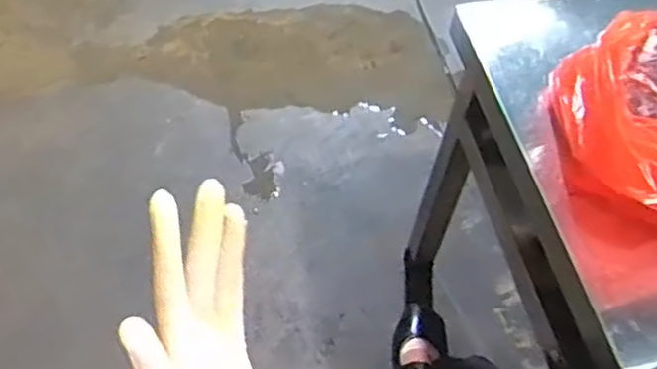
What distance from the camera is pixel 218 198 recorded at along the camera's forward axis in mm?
389

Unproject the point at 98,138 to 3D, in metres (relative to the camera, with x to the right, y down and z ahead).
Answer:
(-0.433, -0.087, 1.265)

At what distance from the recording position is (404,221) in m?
1.31

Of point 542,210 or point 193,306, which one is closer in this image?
point 193,306

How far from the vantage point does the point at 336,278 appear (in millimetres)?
1174

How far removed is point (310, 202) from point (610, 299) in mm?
727

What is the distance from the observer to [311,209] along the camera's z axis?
4.106 ft

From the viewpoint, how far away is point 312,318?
3.712 feet

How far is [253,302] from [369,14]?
0.71 m

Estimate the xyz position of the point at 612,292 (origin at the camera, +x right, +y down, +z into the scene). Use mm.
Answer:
(239, 90, 597)

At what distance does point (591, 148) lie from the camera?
592 mm

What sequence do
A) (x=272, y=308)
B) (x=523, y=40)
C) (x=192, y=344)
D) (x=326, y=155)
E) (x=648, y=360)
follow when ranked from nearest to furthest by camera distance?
(x=192, y=344)
(x=648, y=360)
(x=523, y=40)
(x=272, y=308)
(x=326, y=155)

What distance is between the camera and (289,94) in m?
1.49

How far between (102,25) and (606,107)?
1171 millimetres

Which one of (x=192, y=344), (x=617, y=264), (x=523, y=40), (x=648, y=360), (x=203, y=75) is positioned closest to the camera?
(x=192, y=344)

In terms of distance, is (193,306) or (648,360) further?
(648,360)

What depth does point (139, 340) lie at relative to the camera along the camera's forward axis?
318 millimetres

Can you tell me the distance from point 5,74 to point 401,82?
2.755 ft

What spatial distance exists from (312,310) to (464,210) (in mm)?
336

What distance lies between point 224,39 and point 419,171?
1.866ft

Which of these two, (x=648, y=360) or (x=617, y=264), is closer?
(x=648, y=360)

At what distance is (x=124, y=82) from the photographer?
1383 mm

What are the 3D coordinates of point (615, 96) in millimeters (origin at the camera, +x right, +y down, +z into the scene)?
(248, -77, 602)
